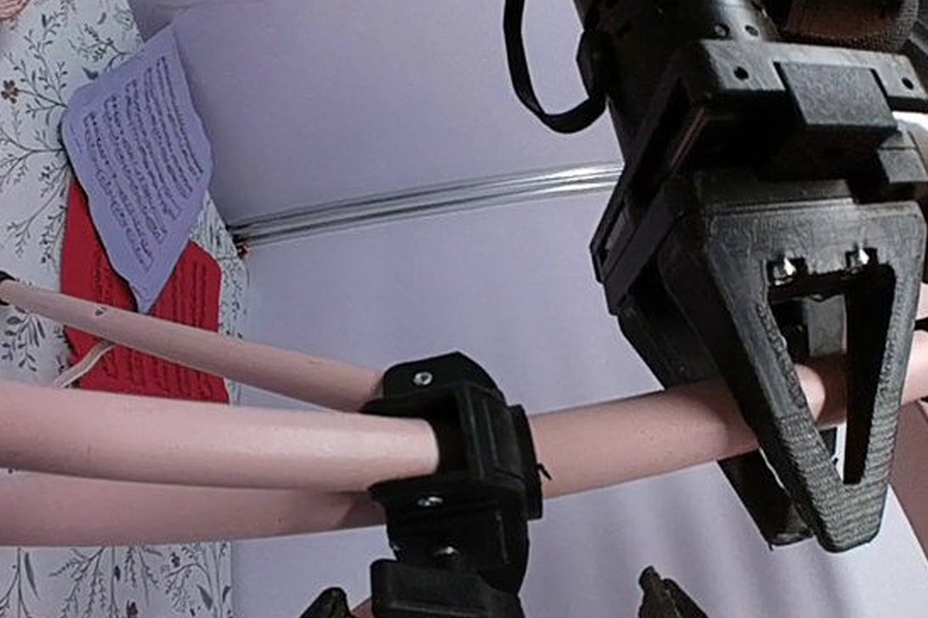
Operator: Are my fingertips within 0.071 m of the pink pole @ (121, 328)? Return JSON.
Robot: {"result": false}
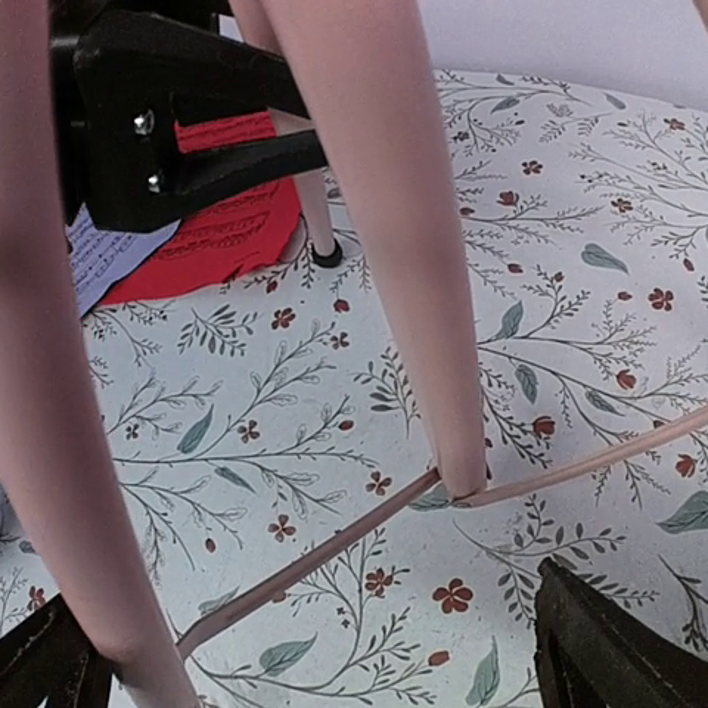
Operator: Are my fingertips within 0.5 m of the red page? Return JSON.
Robot: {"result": true}
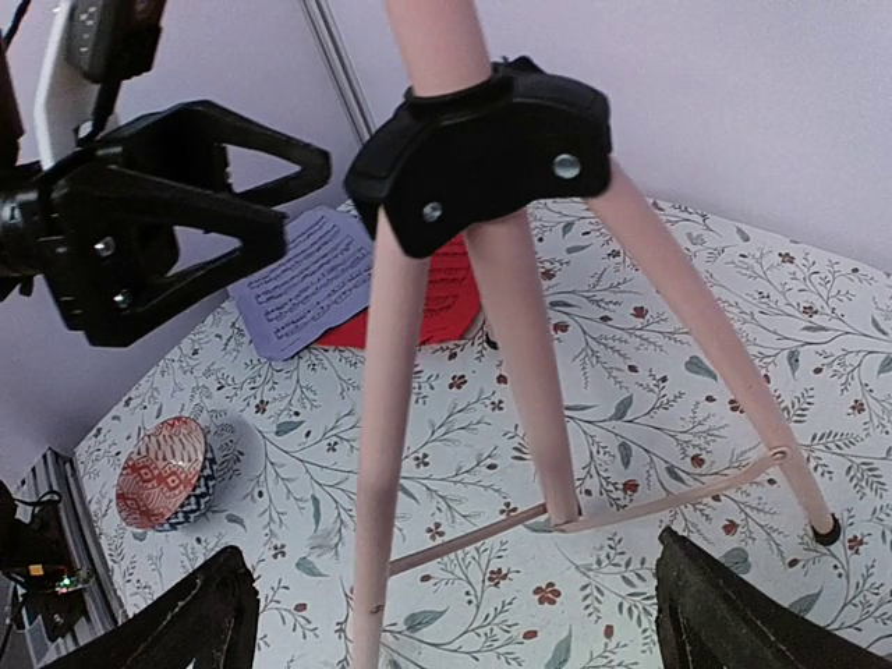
Operator: Are my fingertips within 0.037 m of the tripod leg @ (623, 209)? Return JSON.
Robot: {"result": false}
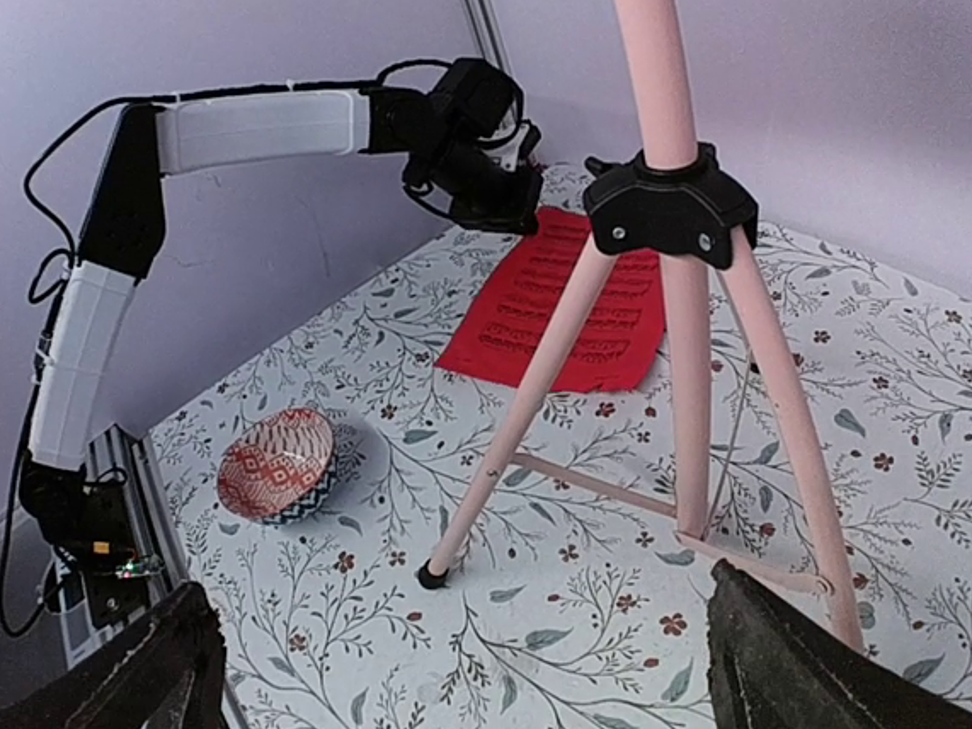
Operator: Are my fingertips within 0.3 m of the pink tripod music stand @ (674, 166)? Return JSON.
Robot: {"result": true}
